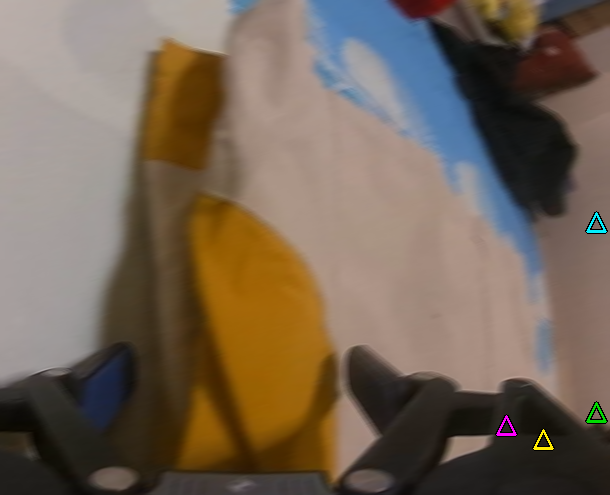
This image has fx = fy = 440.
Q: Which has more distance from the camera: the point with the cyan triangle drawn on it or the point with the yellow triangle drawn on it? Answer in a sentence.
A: The more distant is the point with the cyan triangle drawn on it.
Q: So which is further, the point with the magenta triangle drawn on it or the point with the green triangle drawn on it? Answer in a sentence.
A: That would be the point with the green triangle drawn on it.
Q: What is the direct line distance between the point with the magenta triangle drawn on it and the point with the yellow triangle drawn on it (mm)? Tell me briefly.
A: 11 mm
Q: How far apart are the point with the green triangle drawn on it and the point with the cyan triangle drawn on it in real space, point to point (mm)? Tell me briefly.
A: 757 mm
